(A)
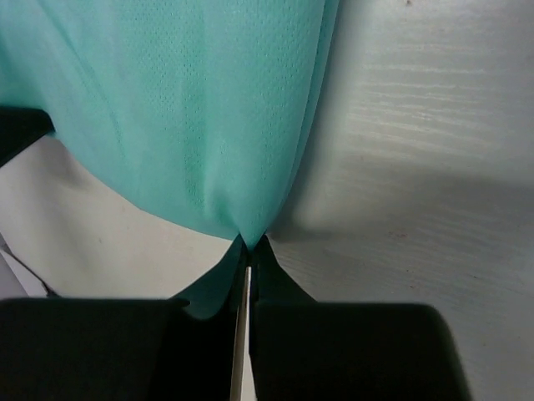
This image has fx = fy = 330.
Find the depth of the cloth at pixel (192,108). 0.130 m
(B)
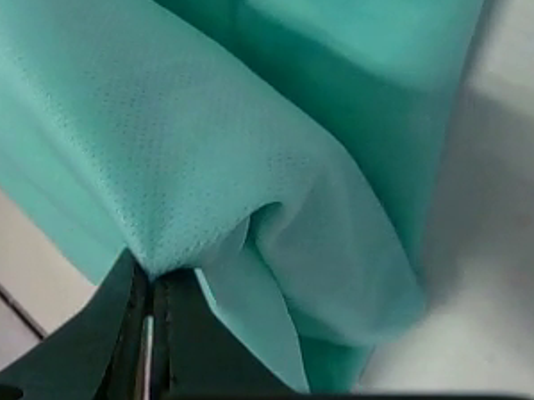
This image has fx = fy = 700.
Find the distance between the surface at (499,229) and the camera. 0.208 m
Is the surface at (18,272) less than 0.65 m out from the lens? Yep
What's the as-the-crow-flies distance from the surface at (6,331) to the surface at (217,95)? 0.455 m
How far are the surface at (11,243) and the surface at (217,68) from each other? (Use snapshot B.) 0.347 m
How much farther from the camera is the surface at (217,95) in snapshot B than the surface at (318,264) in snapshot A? 0.027 m
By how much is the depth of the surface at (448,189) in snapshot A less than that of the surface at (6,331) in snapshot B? 0.460 m
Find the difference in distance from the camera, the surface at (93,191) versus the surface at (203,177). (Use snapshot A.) 0.102 m
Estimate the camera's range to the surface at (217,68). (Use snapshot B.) 0.173 m
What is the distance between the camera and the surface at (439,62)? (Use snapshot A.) 0.079 m
